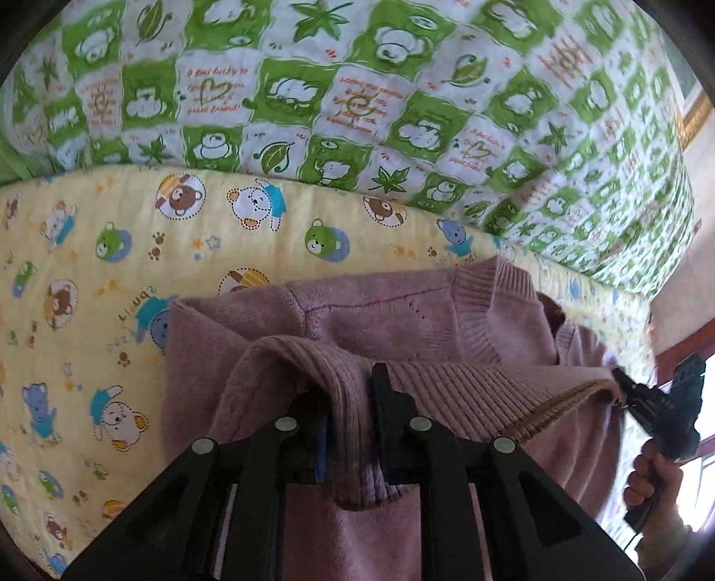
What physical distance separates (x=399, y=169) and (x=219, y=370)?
157mm

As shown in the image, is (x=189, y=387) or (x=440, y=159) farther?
(x=440, y=159)

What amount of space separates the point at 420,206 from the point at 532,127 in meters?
0.10

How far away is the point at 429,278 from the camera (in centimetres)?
16.5

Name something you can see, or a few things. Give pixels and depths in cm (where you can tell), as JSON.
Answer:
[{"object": "small mauve knit sweater", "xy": [384, 321], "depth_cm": 14.8}, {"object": "yellow bear-print sheet", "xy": [89, 276]}, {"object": "green-and-white checked quilt", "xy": [358, 98], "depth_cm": 11.9}, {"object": "hem", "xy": [491, 389]}]

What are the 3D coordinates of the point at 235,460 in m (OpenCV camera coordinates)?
(-0.034, 0.046, 0.064)

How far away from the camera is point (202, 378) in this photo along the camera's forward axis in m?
0.11

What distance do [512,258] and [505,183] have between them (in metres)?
0.08

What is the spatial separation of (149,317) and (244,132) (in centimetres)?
11.6

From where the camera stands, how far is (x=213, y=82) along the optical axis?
9.5 cm

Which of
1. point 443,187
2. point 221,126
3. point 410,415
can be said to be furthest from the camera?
point 443,187

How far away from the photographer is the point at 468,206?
0.19m

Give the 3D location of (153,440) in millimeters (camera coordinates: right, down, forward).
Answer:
(-99, 70, 96)

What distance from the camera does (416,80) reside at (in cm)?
10.8

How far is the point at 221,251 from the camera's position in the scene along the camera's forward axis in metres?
0.13

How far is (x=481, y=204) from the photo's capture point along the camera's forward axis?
19.1cm

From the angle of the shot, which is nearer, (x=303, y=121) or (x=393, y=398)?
(x=393, y=398)

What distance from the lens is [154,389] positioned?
0.341 ft
